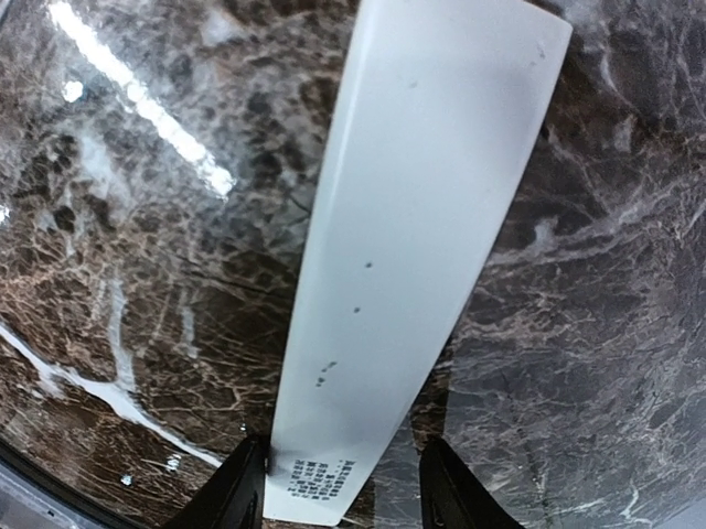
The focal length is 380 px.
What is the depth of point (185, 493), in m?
0.118
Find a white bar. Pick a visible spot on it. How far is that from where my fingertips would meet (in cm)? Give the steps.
Where the fingertips would meet: at (344, 457), depth ≈ 9.4 cm
White bar: at (449, 79), depth ≈ 4.3 cm
Forward = object depth - fingertip depth = 4.3 - 9.4 = -5.1 cm
Right of the fingertips ≈ 1.3 cm
Down from the fingertips ≈ -7.6 cm
Total distance = √(forward² + right² + down²) = √((-5.1)² + 1.3² + (-7.6)²) = 9.2 cm
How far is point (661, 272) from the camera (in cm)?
6.3
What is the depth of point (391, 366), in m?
0.069
